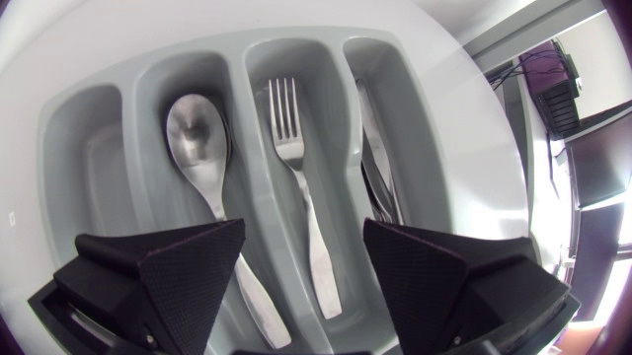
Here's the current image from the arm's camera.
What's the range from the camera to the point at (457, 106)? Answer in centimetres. 25.7 cm
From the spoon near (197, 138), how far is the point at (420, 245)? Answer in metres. 0.134 m
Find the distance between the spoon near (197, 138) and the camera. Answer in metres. 0.132 m
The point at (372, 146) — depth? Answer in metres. 0.192 m
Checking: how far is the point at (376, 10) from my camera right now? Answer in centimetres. 24.5 cm
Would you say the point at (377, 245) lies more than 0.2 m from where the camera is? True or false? False
